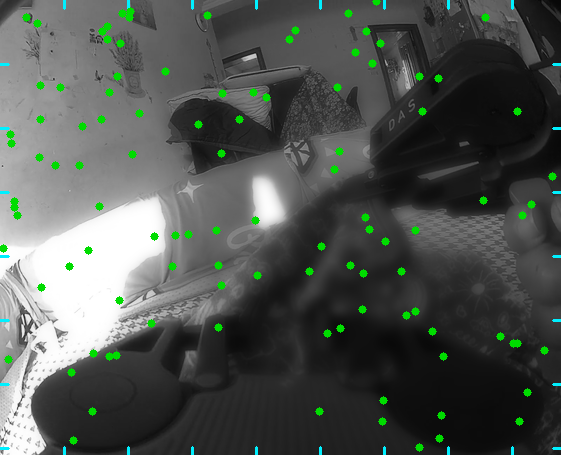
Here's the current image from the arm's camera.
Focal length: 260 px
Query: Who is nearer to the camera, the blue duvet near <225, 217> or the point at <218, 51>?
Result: The blue duvet near <225, 217>.
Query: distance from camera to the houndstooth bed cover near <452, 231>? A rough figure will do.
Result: 37 centimeters.
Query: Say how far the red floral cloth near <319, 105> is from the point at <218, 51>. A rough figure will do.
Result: 222 centimeters.
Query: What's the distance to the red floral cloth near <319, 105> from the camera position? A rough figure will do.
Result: 114 centimeters.
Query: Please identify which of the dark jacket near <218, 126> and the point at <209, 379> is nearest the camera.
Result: The point at <209, 379>.
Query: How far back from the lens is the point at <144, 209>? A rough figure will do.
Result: 42 centimeters.
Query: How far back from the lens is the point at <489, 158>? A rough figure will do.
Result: 9 centimeters.
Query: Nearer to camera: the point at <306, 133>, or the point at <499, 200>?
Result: The point at <499, 200>.
